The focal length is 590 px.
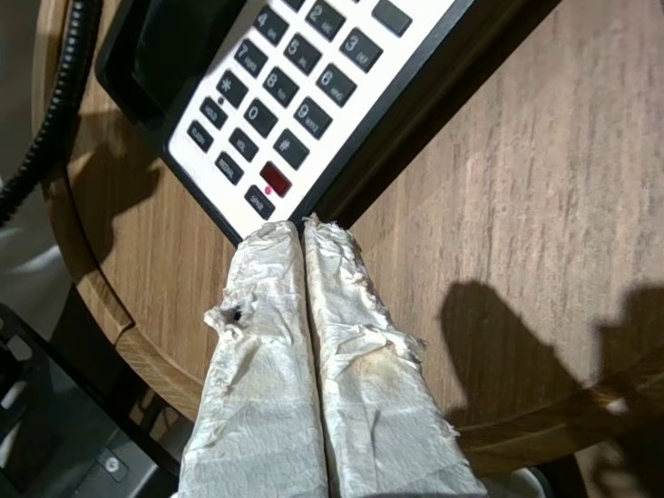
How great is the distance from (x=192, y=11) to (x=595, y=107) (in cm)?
17.0

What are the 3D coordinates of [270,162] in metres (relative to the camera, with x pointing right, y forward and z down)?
(-0.026, 0.243, -0.036)

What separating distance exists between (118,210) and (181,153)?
0.083 meters

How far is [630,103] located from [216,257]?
190 millimetres

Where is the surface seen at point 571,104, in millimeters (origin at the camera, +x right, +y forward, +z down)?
(89, 235, -54)

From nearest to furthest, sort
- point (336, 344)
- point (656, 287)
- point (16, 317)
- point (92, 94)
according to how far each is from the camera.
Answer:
point (336, 344), point (656, 287), point (92, 94), point (16, 317)

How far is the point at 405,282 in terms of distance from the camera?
0.257m

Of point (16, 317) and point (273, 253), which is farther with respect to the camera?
point (16, 317)

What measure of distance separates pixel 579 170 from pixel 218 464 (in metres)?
0.201

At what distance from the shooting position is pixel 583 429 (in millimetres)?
222

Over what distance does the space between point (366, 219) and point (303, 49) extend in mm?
78

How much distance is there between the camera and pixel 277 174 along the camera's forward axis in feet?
0.789

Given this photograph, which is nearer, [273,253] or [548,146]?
[273,253]

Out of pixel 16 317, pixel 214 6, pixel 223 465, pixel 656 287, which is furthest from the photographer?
pixel 16 317

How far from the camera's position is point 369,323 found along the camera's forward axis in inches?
3.74

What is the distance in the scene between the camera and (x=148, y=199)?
0.320 metres

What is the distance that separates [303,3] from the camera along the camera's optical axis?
0.754 feet

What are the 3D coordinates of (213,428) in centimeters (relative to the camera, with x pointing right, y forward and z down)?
(-1.6, 7.5, 2.4)

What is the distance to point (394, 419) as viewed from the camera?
0.079 metres

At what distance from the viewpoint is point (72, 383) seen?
0.502 m

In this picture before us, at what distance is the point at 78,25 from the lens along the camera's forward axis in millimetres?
332

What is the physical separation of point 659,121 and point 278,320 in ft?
0.618

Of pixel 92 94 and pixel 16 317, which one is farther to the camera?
pixel 16 317
